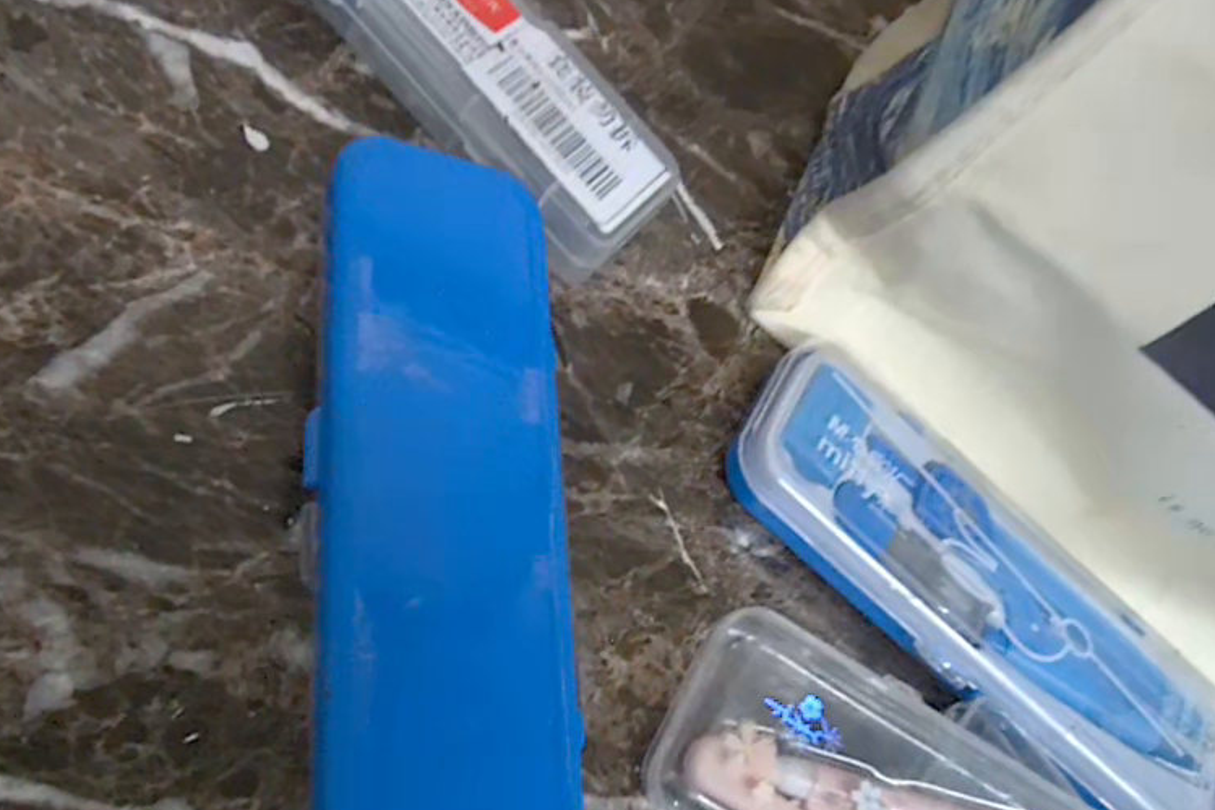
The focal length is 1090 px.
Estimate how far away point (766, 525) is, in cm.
26.6
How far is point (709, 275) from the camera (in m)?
0.293
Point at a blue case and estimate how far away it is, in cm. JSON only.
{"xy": [445, 661], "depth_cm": 20.4}
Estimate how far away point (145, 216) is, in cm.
22.8
